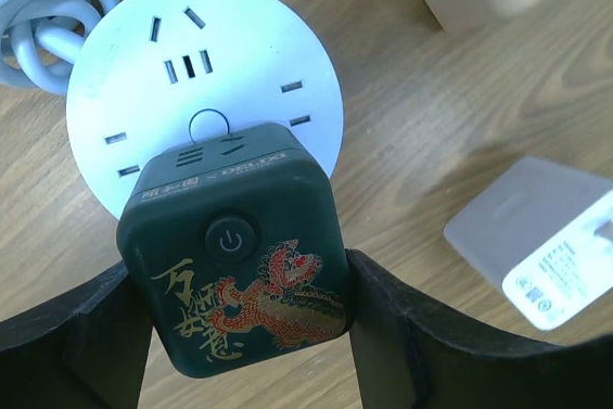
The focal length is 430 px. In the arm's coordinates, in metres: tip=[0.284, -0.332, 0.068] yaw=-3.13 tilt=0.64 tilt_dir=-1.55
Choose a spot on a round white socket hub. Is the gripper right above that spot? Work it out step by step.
Round white socket hub: pixel (212, 64)
Where the gripper would land: (252, 256)
Offset right in the image ≈ -0.013 m
Offset up in the image ≈ 0.065 m
Image right, in the arm's axes = (cos(yaw), sin(yaw)) = (cos(-3.13), sin(-3.13)) = (-1.000, -0.012)
Image up, in the arm's axes = (-sin(yaw), cos(yaw)) = (0.012, -1.000)
Move = offset right × image right + offset up × image up = -0.013 × (-1.000, -0.012) + 0.065 × (0.012, -1.000) = (0.014, -0.065) m
Goal = tip + move = (0.284, -0.332) + (0.014, -0.065) = (0.298, -0.397) m
Length of the move = √(0.014² + (-0.065)²) = 0.066 m
Lined up (within 0.02 m)? 0.066 ≥ 0.02, so no
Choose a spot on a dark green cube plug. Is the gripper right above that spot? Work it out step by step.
Dark green cube plug: pixel (233, 258)
Where the gripper would land: (252, 256)
Offset right in the image ≈ -0.003 m
Offset up in the image ≈ 0.014 m
Image right, in the arm's axes = (cos(yaw), sin(yaw)) = (cos(-3.13), sin(-3.13)) = (-1.000, -0.012)
Image up, in the arm's axes = (-sin(yaw), cos(yaw)) = (0.012, -1.000)
Move = offset right × image right + offset up × image up = -0.003 × (-1.000, -0.012) + 0.014 × (0.012, -1.000) = (0.003, -0.014) m
Goal = tip + move = (0.284, -0.332) + (0.003, -0.014) = (0.287, -0.346) m
Length of the move = √(0.003² + (-0.014)²) = 0.014 m
Lined up (within 0.02 m)? 0.014 < 0.02, so yes
